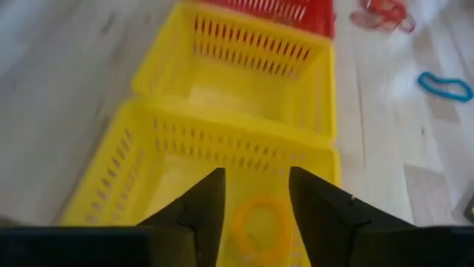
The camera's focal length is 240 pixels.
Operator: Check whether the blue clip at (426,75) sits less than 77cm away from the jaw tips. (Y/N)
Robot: Y.
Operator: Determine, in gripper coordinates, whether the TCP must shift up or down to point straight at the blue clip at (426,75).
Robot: Up.
